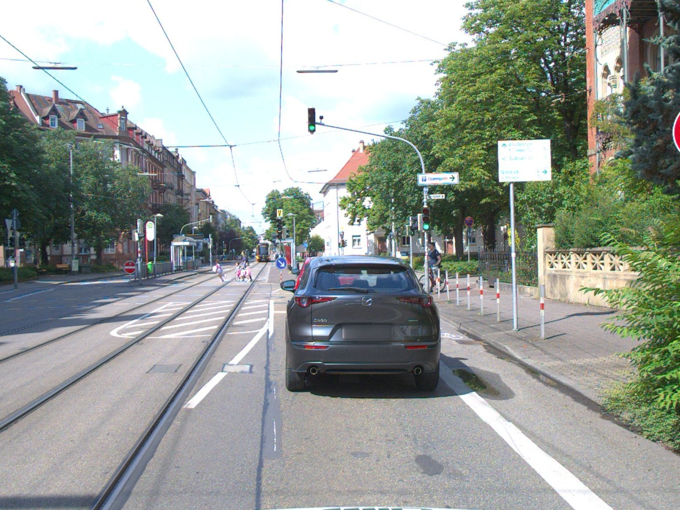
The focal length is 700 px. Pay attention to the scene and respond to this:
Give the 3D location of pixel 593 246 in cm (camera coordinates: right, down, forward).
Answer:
(626, -20, 1719)

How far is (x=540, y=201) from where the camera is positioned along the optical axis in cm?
2105

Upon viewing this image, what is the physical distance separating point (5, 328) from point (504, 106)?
2331 cm

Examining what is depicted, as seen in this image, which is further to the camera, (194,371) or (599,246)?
(599,246)

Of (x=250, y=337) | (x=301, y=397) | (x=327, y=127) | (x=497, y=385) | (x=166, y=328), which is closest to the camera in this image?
(x=301, y=397)

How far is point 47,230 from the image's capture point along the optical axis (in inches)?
2228

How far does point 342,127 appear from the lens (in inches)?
992

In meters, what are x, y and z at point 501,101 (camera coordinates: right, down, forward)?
(7.08, -6.40, 30.45)

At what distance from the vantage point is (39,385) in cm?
835

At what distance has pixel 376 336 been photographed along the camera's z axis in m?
7.50

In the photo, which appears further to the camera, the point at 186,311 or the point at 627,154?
the point at 186,311

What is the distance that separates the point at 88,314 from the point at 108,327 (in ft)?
14.6

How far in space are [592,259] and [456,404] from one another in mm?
11166

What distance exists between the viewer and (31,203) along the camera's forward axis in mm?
46013

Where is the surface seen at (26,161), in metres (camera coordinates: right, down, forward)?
(-21.02, -6.00, 46.66)

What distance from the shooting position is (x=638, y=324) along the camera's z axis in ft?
20.9

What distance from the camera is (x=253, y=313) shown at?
1824 centimetres

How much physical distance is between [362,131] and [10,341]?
15146mm

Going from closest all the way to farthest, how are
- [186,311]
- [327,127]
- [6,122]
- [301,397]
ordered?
[301,397] → [186,311] → [327,127] → [6,122]

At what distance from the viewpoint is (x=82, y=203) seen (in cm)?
5526

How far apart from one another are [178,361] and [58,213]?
5013 cm

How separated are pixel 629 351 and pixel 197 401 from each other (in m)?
4.30

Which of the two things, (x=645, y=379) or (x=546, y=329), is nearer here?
(x=645, y=379)
